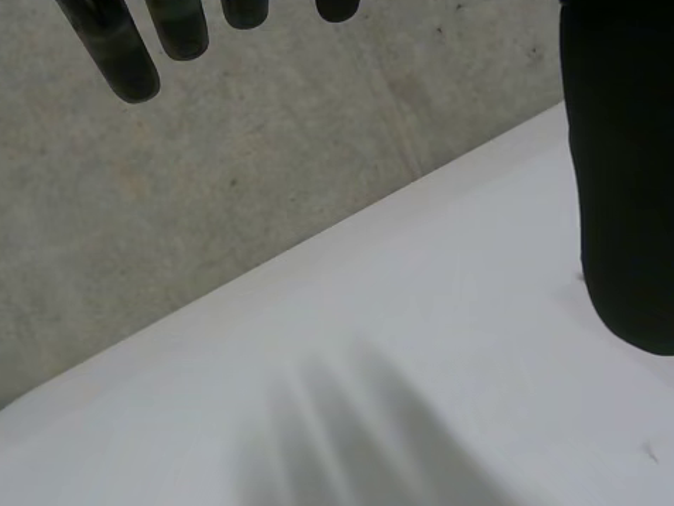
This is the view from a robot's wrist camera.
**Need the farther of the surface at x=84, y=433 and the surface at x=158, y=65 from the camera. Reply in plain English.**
The surface at x=158, y=65 is the farther one.

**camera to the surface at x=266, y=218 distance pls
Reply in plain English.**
65.5 centimetres from the camera.

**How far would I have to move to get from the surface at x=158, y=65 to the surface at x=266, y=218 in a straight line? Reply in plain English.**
About 20.3 centimetres apart.

